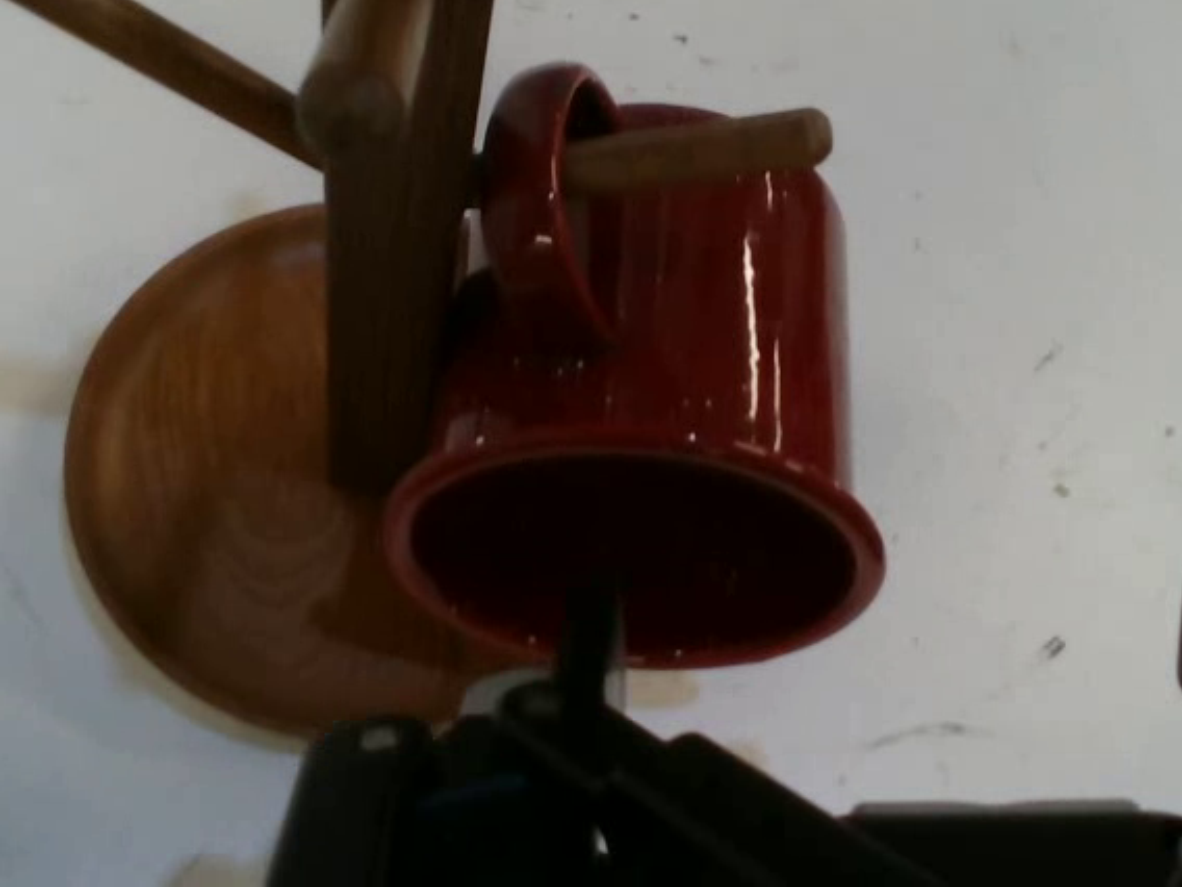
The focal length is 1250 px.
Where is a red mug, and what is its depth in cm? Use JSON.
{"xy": [639, 417], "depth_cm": 21.6}
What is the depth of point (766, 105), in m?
0.428
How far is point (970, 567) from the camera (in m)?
0.363
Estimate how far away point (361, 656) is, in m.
0.308
